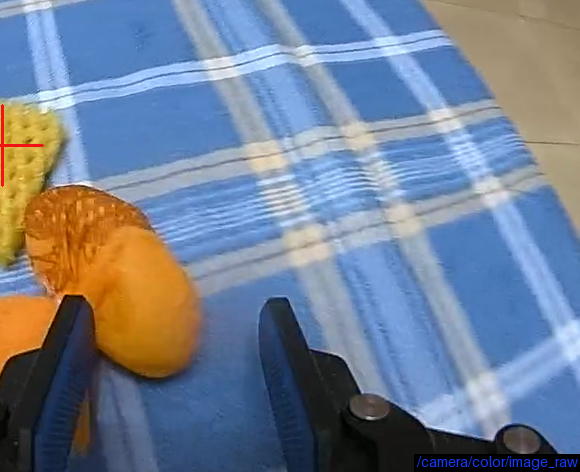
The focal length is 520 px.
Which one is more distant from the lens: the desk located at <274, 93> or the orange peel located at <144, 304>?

The desk

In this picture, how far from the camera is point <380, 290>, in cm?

16.3 cm

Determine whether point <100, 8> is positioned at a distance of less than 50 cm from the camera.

Yes

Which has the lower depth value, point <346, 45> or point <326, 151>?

Point <326, 151>

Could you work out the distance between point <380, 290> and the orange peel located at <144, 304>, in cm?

7.7 cm

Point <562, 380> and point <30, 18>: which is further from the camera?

Point <30, 18>

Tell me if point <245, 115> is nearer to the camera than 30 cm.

Yes

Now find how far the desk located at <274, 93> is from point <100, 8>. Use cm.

9.1 cm

